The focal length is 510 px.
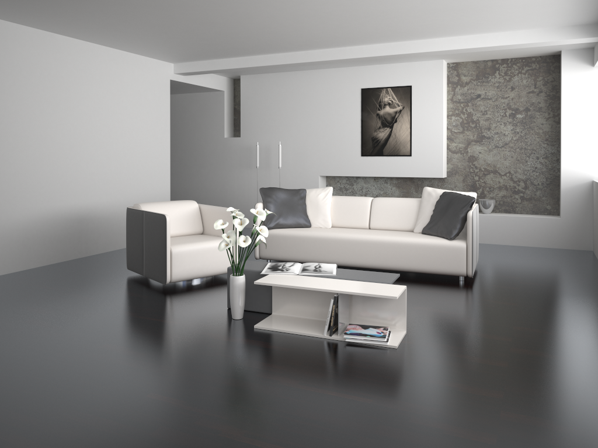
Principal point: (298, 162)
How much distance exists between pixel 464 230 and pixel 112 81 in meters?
4.45

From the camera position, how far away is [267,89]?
8.25 metres

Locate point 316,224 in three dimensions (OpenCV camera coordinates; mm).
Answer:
(191, 694, 5705)

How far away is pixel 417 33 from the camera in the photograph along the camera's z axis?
5.58m

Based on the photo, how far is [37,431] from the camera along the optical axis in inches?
85.0

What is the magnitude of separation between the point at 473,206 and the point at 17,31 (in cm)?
491

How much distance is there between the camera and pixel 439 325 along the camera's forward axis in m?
3.52

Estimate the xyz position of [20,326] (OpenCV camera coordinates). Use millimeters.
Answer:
(-1899, 1121, 3510)

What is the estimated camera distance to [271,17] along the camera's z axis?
4.95 meters

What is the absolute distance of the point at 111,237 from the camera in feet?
20.8

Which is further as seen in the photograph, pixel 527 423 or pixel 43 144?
pixel 43 144

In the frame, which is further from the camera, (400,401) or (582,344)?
(582,344)

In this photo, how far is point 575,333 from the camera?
337 centimetres

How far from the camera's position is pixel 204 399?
2451mm

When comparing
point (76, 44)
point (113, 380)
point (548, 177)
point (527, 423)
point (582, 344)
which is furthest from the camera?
point (548, 177)

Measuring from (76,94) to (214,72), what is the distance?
2.00 m

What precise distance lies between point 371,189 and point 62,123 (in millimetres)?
4368

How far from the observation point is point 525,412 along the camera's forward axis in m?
2.33

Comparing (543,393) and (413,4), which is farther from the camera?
(413,4)

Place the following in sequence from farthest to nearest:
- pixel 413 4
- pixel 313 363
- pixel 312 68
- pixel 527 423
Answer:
pixel 312 68 → pixel 413 4 → pixel 313 363 → pixel 527 423

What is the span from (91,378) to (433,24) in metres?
4.33

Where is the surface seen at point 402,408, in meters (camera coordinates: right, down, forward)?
(0.47, 1.13, 2.36)

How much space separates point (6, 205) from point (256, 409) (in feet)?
12.8
